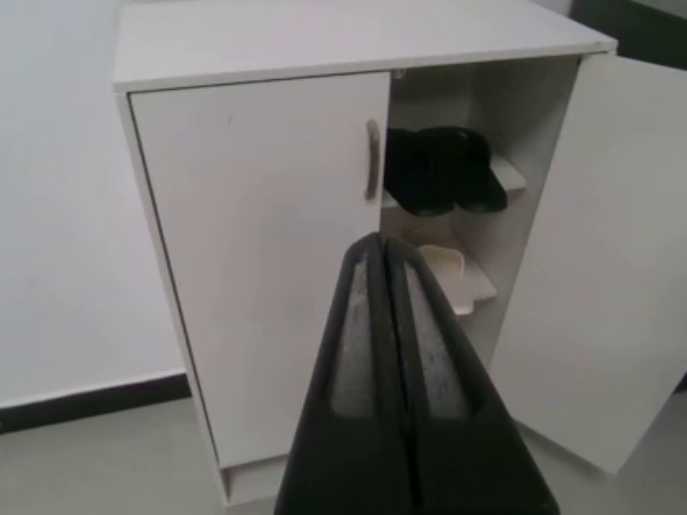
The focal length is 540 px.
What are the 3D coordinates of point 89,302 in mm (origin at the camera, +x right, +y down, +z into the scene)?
(-424, 75, 890)

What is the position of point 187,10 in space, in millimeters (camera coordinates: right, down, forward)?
(-175, -276, 611)

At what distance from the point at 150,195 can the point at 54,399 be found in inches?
27.27

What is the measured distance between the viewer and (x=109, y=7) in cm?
64.6

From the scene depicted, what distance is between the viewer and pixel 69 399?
1000mm

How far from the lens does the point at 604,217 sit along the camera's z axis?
646 mm

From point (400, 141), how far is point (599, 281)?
31.9cm

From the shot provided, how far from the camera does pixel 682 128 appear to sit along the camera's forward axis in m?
0.549

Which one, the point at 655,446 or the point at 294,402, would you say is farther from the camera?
the point at 655,446

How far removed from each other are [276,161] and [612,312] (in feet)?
1.569

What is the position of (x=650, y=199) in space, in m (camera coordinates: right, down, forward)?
(0.341, -0.065, 0.604)

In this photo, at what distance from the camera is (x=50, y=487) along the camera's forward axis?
936 mm

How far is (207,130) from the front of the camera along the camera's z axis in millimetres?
479

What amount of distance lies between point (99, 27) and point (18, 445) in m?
0.784

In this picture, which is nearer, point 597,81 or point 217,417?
point 597,81

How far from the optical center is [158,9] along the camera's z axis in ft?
2.008

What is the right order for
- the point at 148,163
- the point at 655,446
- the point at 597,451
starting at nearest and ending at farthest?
the point at 148,163
the point at 597,451
the point at 655,446

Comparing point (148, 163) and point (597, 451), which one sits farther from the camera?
point (597, 451)

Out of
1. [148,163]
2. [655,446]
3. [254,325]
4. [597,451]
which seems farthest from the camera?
[655,446]

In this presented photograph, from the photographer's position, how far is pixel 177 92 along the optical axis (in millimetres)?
452

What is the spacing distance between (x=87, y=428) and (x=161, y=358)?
204 mm

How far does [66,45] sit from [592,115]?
0.619 m

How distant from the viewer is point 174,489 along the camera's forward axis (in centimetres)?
94.5
